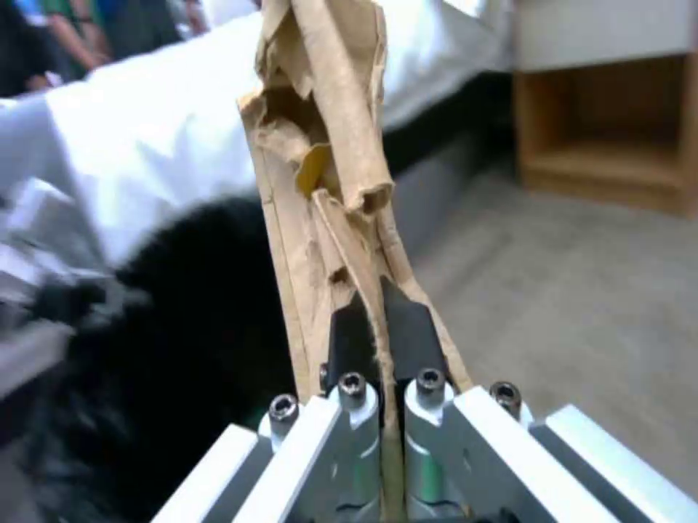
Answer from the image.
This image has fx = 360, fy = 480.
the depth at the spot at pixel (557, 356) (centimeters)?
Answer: Around 63.4 centimeters.
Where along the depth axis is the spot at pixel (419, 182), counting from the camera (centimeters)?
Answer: Somewhere near 99.5 centimeters.
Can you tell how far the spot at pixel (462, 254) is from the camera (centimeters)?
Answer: 95.4 centimeters from the camera.
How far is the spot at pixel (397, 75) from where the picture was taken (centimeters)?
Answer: Approximately 79.6 centimeters.
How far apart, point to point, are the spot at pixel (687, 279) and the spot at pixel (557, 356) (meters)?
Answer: Just about 0.286 meters.
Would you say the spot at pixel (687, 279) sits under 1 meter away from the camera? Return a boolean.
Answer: True
